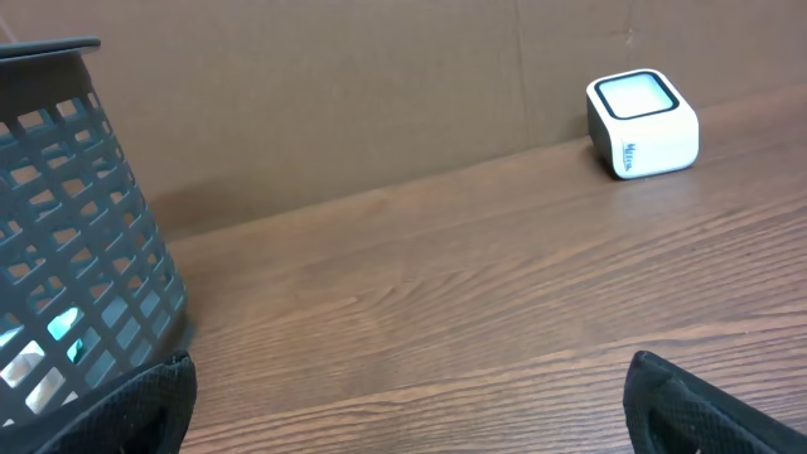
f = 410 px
<question>How far should the end effector advance along its axis to be level with the grey slatted basket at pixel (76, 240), in mm?</question>
<answer>179</answer>
<question>left or right to line up w/ the grey slatted basket?</question>
<answer>left</answer>
